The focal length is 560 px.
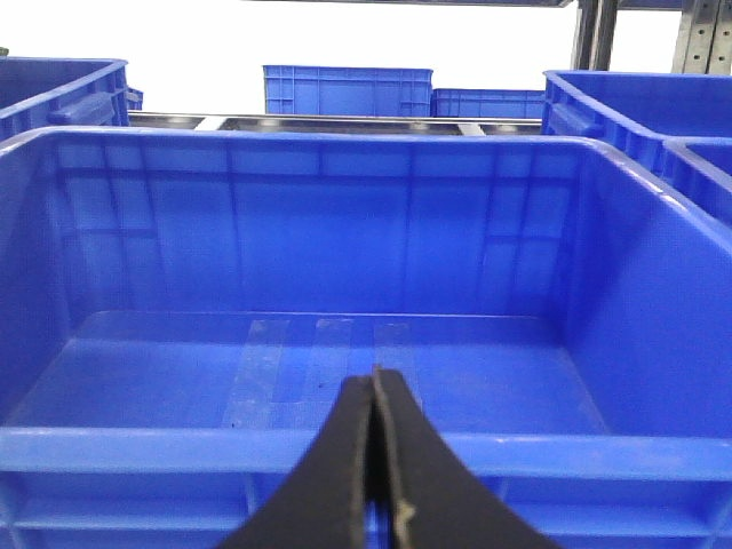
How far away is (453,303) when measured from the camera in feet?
1.55

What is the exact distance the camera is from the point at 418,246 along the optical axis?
448 mm

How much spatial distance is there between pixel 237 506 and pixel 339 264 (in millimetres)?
301

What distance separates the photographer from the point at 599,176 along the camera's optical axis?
0.39 m

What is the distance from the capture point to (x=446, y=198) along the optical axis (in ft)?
1.41

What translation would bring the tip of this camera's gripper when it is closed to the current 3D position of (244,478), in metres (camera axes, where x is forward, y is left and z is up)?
(0.034, 0.035, -0.026)

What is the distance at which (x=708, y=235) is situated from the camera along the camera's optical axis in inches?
10.90

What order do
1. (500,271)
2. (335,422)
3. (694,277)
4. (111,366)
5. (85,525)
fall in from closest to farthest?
(335,422) → (85,525) → (694,277) → (111,366) → (500,271)

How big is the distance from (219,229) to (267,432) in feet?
1.02

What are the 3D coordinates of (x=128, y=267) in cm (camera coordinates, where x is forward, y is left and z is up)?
(45.7, 19.6, -0.3)

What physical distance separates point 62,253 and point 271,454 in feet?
1.16

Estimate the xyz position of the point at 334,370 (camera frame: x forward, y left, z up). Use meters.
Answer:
(0.418, 0.027, -0.080)

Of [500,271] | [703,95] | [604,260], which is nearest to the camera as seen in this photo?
[604,260]

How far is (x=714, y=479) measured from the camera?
144 millimetres

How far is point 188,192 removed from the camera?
42.7 centimetres

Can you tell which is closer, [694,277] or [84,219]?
[694,277]

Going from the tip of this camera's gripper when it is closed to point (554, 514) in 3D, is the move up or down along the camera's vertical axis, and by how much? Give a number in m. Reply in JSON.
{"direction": "down", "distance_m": 0.042}

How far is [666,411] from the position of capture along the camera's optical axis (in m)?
0.30

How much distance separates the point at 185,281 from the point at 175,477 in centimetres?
32.4

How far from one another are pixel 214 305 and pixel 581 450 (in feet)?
1.23

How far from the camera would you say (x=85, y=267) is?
45.0 centimetres

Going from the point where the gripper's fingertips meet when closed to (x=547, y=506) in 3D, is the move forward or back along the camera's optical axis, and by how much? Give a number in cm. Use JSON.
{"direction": "forward", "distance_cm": 4.9}

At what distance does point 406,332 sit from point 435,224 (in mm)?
91

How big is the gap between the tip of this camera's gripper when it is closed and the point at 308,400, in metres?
0.28

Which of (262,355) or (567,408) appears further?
(262,355)

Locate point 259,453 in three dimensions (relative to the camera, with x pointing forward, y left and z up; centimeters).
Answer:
(14.8, 2.9, -5.0)

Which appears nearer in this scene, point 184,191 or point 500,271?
point 184,191
